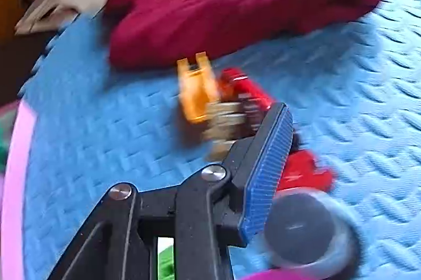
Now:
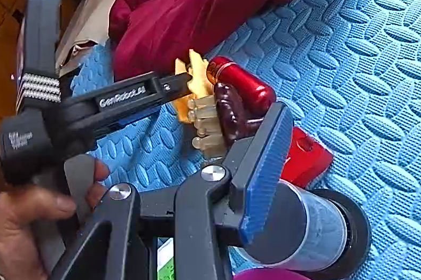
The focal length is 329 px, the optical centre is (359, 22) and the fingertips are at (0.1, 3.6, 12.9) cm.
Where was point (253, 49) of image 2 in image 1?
[264, 69]
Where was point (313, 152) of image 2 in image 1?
[316, 175]
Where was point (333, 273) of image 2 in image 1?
out of view
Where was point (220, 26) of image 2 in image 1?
[233, 39]
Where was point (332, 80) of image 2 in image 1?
[339, 115]
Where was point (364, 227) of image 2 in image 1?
[358, 247]
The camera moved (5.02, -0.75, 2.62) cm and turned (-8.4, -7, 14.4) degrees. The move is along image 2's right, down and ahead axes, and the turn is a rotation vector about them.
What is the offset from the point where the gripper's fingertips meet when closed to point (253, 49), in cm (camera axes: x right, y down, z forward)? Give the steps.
Match in image 1: (264, 69)
Lens distortion: small
Without the rotation = (264, 69) rotated by (8.4, 7, -14.4) degrees = (315, 37)
Parallax in x = 315 - 253 = 62 px
Pixels from centre = 315 - 359 = -44 px
Depth = (focal length × move right - pixels from centre × move ahead) / parallax = (329 × 5.02 - (-44) × 2.62) / 62 = (1651.58 - (-115.28)) / 62 = 1766.86 / 62 = 28.5 cm
Right of the camera ≈ -9.5 cm
Down from the camera ≈ 2.4 cm
From the fingertips = (right, down, depth) - fingertips = (-9.5, 2.4, 28.5) - (0.1, 3.6, 12.9) = (-9.6, -1.2, 15.6) cm
Between the fingers? no
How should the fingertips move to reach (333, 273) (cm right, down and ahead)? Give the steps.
Match in image 1: out of view, so can't triangulate
Depth ≈ 13.8 cm
Right of the camera ≈ -1.4 cm
Down from the camera ≈ 13.5 cm
From the fingertips = (right, down, depth) - fingertips = (-1.4, 13.5, 13.8) - (0.1, 3.6, 12.9) = (-1.5, 9.9, 0.9) cm
Between the fingers? no
